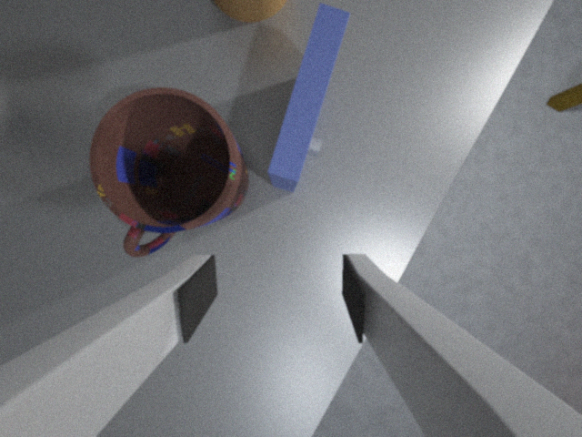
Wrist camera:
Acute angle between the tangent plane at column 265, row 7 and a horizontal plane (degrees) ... 86
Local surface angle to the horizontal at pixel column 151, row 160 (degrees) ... 86
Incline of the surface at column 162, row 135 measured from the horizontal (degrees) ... 87
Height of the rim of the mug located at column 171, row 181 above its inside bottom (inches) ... 4.0
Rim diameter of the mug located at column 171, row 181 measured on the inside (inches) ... 3.5
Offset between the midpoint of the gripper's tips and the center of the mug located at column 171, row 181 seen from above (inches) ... 4.0
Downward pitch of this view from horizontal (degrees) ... 88
